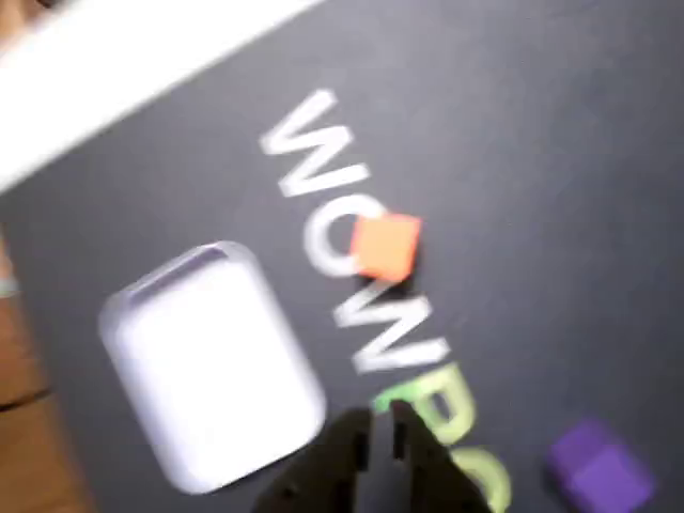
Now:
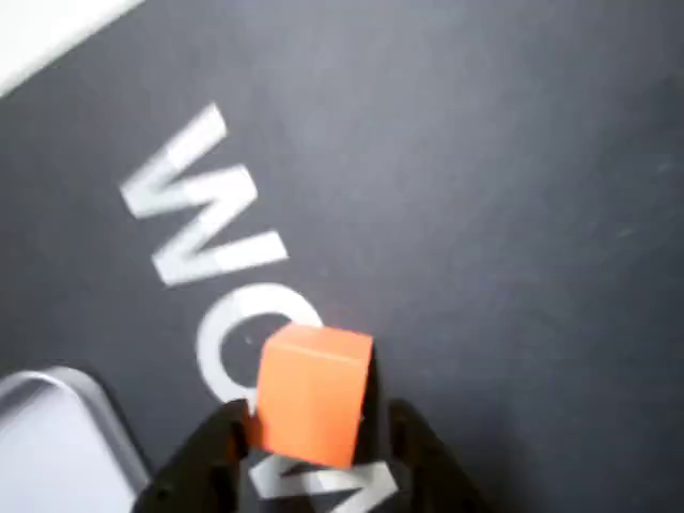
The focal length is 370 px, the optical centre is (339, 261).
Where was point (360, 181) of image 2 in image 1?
[416, 132]
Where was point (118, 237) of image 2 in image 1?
[256, 167]
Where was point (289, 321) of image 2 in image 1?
[364, 217]
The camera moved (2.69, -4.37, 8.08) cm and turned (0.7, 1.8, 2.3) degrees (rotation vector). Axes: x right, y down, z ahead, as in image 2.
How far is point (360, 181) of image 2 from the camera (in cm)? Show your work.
Match in image 1: (416, 132)
Lens distortion: small
With the camera's turn undone = (416, 132) rotated by (-0.7, -1.8, -2.3) degrees = (399, 135)
Shift in y = 135 - 181 = -46 px
Pixels from centre = 135 - 261 = -126 px
Depth = (focal length × move down - pixels from centre × move ahead) / shift = (370 × (-4.37) - (-126) × 8.08) / (-46) = (-1616.9 - (-1018.08)) / (-46) = -598.82 / (-46) = 13.0 cm
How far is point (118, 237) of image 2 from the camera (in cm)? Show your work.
Match in image 1: (256, 167)
Lens distortion: small
With the camera's turn undone = (256, 167) rotated by (-0.7, -1.8, -2.3) degrees = (240, 175)
Shift in x = 240 - 118 = 122 px
Pixels from centre = 240 - 339 = -99 px
Depth = (focal length × move right - pixels from centre × move ahead) / shift = (370 × 2.69 - (-99) × 8.08) / 122 = (995.3 - (-799.92)) / 122 = 1795.22 / 122 = 14.7 cm
